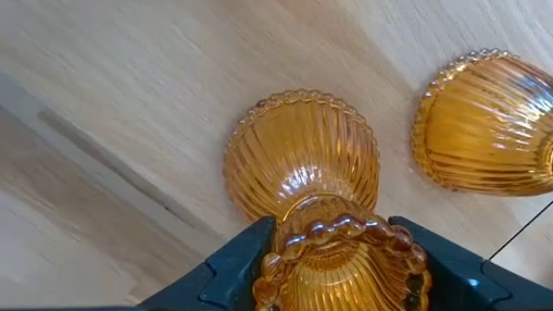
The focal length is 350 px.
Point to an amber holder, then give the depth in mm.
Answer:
(309, 179), 120 mm

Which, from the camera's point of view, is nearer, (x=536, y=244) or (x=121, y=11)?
(x=121, y=11)

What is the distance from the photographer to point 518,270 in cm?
25.5

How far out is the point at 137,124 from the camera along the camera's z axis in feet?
0.487

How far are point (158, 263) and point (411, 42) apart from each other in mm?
186

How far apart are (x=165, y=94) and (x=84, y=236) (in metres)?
0.114

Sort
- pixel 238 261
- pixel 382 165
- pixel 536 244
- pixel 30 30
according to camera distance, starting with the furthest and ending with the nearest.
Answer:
1. pixel 536 244
2. pixel 382 165
3. pixel 30 30
4. pixel 238 261

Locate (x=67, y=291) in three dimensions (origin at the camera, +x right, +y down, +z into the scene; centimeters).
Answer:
(-12.4, 8.2, 21.6)

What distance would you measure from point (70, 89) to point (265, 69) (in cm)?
7.6

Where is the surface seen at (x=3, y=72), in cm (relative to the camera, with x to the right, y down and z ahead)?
(-10.0, -3.0, 13.8)

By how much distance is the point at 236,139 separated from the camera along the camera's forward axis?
146mm

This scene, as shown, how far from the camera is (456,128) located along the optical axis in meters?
0.141

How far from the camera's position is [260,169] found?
132 mm

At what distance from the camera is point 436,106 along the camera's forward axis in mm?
148

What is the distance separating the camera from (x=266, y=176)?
5.05 inches

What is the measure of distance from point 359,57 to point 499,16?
67 millimetres

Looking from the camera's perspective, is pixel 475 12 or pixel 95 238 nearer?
pixel 475 12

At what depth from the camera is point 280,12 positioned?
0.466 ft
